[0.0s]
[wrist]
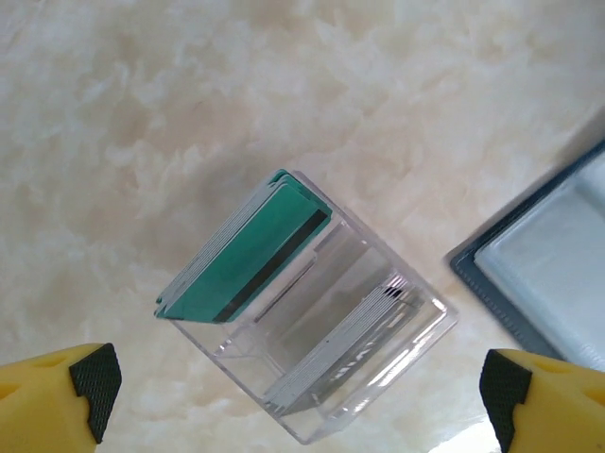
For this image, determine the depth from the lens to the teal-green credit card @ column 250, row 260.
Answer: 186 mm
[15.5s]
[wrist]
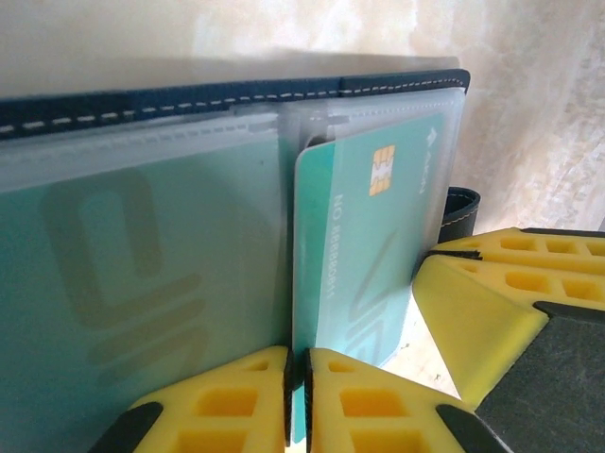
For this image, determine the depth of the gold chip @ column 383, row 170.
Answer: 86 mm
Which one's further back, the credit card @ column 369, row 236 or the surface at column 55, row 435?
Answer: The credit card @ column 369, row 236
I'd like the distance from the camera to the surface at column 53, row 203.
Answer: 47 mm
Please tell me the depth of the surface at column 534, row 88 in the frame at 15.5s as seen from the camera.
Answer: 164 mm
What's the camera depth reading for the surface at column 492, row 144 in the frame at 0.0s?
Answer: 217 mm
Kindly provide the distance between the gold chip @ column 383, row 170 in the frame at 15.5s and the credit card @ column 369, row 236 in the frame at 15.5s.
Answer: 17 mm
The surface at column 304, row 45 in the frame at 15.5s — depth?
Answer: 75 mm
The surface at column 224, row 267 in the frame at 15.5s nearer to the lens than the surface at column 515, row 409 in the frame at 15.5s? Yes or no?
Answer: Yes
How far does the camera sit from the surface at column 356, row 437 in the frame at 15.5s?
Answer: 57 mm
